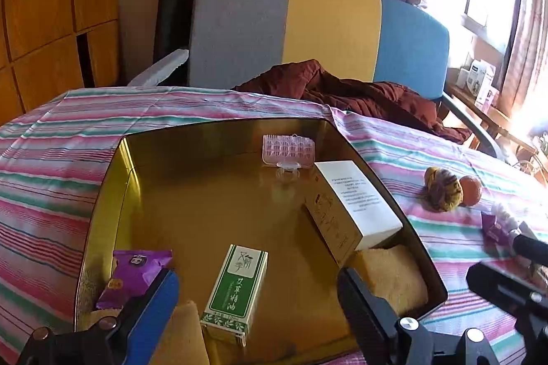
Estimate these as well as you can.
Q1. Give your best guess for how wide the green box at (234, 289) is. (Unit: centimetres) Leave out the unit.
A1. 3.0

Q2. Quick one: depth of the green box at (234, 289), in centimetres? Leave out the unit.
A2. 16.9

